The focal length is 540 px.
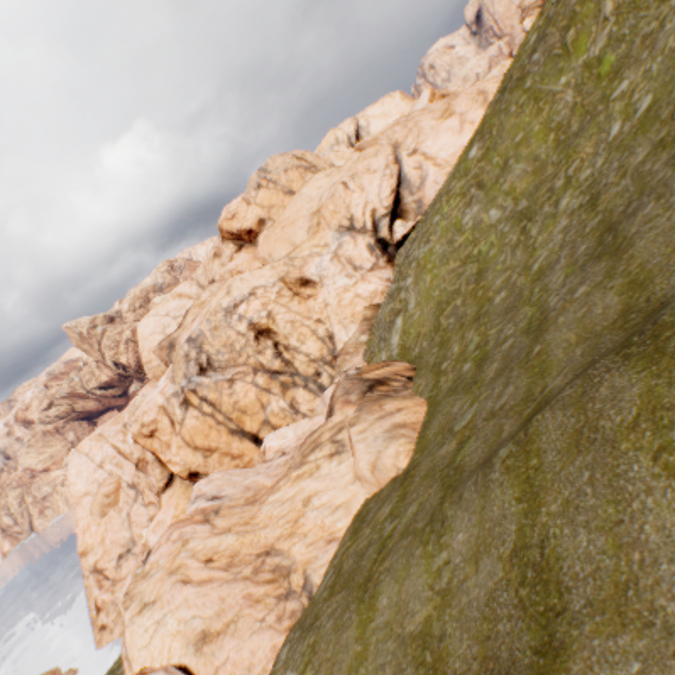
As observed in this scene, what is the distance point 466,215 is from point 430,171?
603 inches

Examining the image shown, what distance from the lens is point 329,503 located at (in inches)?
979

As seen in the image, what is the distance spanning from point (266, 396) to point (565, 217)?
2718 centimetres

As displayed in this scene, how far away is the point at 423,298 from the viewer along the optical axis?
113ft

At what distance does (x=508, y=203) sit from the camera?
3206 cm

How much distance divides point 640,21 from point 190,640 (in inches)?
1337

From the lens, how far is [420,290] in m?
35.1

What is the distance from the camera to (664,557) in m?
7.50

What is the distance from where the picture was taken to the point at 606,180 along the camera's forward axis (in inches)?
915

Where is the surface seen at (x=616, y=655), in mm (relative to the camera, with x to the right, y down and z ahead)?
(3435, 4008, 7253)

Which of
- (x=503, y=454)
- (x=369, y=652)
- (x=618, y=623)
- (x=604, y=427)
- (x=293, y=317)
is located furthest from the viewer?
(x=293, y=317)

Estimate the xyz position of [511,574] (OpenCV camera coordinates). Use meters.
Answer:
(3.11, 4.36, 10.37)

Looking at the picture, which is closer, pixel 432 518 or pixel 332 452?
pixel 432 518

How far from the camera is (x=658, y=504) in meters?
7.95

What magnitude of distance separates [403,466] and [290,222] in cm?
4008

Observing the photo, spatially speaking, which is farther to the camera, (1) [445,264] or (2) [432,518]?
(1) [445,264]

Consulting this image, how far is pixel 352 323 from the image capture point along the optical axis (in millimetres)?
47162

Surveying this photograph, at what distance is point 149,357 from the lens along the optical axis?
68804 millimetres

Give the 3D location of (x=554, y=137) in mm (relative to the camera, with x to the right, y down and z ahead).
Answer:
(11014, -10390, 30854)

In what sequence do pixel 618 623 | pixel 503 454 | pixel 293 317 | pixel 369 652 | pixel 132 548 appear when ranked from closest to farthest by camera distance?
pixel 618 623 → pixel 503 454 → pixel 369 652 → pixel 293 317 → pixel 132 548

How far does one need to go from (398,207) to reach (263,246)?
17633 millimetres

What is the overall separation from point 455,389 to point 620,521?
601 inches

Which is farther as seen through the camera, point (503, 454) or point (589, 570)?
point (503, 454)
